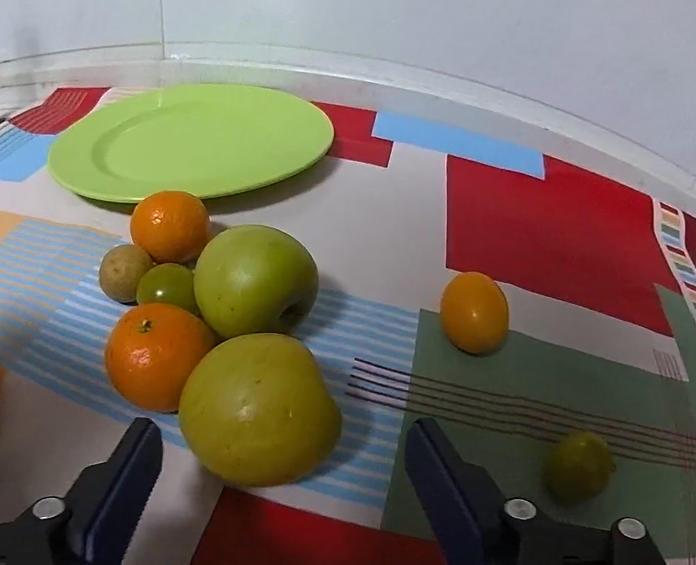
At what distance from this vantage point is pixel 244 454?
0.106m

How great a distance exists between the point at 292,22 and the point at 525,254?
0.287m

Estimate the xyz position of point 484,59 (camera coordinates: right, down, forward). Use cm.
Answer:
(13.0, -20.1, 33.2)

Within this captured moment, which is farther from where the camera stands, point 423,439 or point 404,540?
point 404,540

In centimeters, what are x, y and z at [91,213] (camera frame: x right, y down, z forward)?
(-16.0, -4.7, 22.9)

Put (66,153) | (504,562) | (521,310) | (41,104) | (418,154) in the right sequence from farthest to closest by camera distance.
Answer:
(41,104)
(418,154)
(66,153)
(521,310)
(504,562)

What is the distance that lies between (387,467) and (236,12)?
0.400m

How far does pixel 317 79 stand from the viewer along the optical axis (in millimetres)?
361

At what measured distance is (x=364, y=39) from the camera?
0.342m

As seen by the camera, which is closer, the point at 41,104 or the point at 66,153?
the point at 66,153

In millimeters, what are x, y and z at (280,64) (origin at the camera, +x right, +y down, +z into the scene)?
(-58, -212, 366)

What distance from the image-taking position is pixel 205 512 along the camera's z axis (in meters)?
0.120

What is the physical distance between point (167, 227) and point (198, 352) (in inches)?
2.94

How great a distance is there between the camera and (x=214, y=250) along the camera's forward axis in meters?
0.155

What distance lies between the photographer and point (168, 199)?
18.7 cm

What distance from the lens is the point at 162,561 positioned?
0.104 metres

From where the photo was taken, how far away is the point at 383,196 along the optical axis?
0.281 metres

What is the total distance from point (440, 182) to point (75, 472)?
0.951 ft

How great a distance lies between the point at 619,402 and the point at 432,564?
132 millimetres

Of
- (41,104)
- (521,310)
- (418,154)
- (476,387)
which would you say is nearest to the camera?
(476,387)

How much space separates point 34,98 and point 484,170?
1.767ft

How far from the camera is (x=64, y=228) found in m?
0.215

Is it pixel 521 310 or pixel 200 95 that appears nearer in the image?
pixel 521 310
